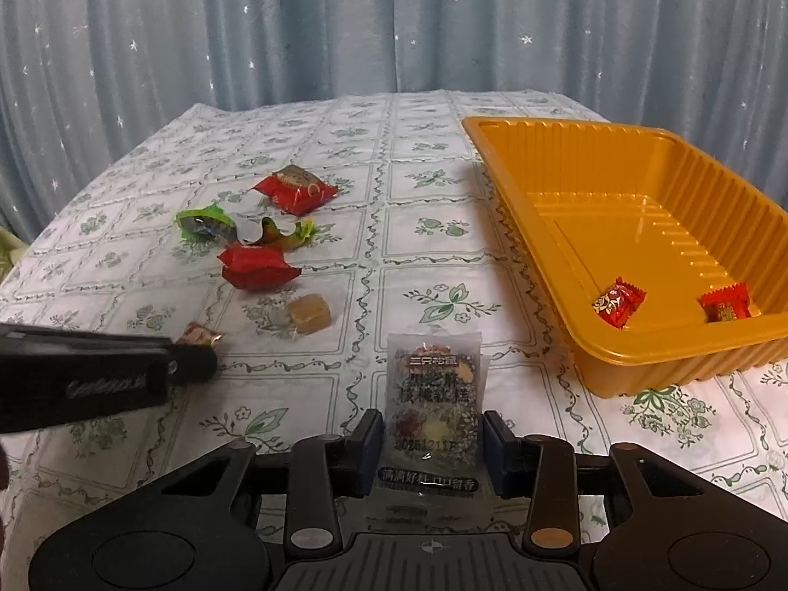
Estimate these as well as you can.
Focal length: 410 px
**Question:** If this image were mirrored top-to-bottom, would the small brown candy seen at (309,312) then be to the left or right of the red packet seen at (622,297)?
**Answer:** Left.

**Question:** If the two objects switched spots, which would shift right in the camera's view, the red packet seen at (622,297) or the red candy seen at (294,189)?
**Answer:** The red candy.

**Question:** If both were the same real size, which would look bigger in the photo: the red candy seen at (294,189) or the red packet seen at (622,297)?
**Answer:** The red packet.

